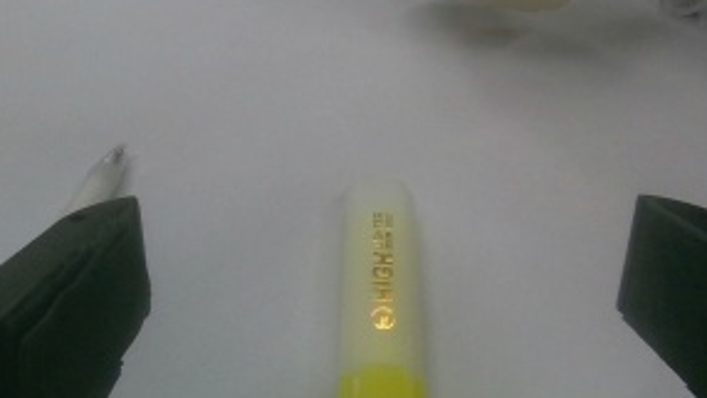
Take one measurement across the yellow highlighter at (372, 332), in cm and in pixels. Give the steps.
True span ≈ 2.3 cm
Endpoints: (342, 332), (419, 332)
Span in the image = 419 - 342 = 77 px
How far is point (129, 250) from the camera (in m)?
0.082
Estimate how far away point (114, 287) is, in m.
0.078
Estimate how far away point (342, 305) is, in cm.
16.9
